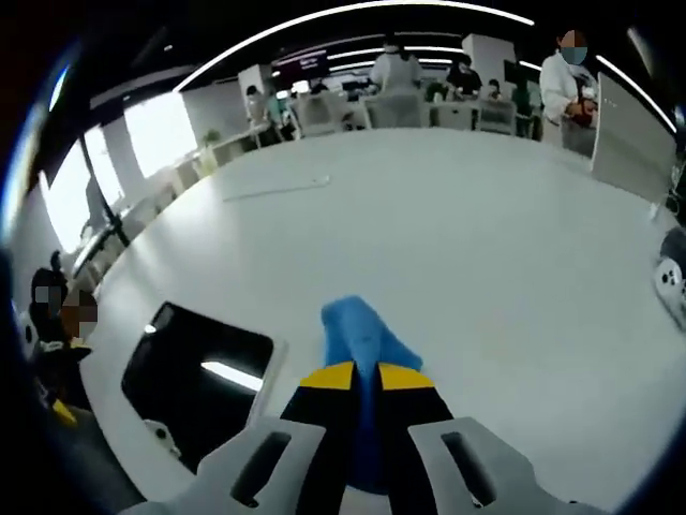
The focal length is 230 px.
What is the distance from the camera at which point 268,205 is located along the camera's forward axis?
41.1cm

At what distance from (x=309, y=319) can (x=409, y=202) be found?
23.4cm

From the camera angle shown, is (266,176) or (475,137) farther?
(475,137)

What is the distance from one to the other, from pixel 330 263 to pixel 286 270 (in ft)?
0.177

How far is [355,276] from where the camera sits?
23.7 cm

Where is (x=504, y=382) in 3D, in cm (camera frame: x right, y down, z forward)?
(11.5, 9.2, 12.9)

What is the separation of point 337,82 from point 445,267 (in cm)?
669.9

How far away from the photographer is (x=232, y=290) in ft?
0.814

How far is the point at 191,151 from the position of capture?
342.1 centimetres

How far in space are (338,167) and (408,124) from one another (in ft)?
4.411

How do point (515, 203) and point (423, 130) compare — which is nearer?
point (515, 203)

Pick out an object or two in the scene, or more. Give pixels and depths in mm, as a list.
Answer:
- blue cloth [361,335]: 118 mm

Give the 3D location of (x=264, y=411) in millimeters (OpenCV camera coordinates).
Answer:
(-72, 118, 140)

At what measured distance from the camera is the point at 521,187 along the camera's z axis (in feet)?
1.126

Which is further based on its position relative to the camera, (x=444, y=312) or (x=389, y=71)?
(x=389, y=71)

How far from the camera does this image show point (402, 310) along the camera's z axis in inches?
7.75

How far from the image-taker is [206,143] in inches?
116.41

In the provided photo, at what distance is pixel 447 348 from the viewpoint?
162 mm
